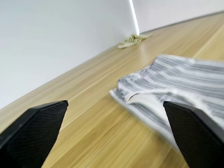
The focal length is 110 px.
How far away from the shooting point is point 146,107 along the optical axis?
20.1cm

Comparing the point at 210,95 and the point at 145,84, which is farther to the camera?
the point at 145,84

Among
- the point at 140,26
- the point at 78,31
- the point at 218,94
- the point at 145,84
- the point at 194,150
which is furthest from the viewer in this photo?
the point at 140,26

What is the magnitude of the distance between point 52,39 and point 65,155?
64.4cm

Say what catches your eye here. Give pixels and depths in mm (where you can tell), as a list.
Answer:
- small beige scrap (135, 39): 792 mm
- shirt (182, 84)

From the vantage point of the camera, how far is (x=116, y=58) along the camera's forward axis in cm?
59.7

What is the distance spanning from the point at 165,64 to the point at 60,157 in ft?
1.09

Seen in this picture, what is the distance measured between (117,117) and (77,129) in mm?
93

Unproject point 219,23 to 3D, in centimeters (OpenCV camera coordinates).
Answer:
(44.6, -28.3, 43.4)

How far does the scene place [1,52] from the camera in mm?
495

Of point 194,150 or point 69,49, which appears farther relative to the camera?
point 69,49

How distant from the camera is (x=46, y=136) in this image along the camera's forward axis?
0.07 m

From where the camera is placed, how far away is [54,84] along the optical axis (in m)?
0.59

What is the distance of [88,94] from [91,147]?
0.19m

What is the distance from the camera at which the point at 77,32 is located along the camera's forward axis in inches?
27.01

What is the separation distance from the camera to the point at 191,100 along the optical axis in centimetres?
18.3

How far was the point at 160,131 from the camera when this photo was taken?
6.30 inches

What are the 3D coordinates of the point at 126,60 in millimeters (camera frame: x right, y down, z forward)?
(63, -143, 500)
